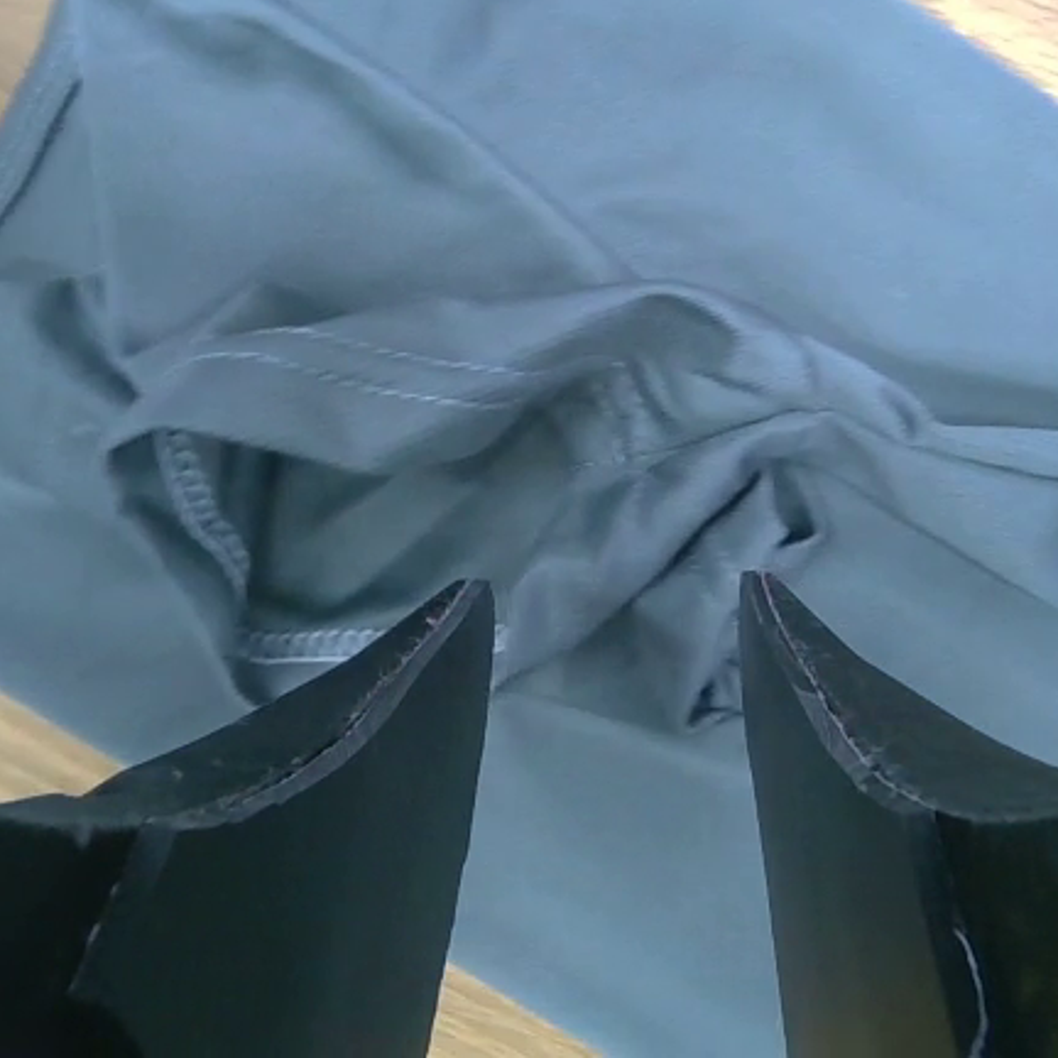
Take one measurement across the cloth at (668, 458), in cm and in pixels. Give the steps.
True size: about 18.5 cm
Edges: (483, 775), (928, 16)
Apparent size = sqrt((928 - 483)^2 + (775 - 16)^2) = 880 px
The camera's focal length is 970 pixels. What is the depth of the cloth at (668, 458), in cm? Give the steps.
Distance from the camera = focal length * true size / apparent size = 970 * 18.5 / 880 = 20.4 cm
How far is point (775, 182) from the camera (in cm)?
19.6
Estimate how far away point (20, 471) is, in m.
0.22
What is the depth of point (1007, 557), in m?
0.19
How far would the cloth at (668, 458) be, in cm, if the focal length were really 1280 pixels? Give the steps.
Distance from the camera = focal length * true size / apparent size = 1280 * 18.5 / 880 = 26.9 cm
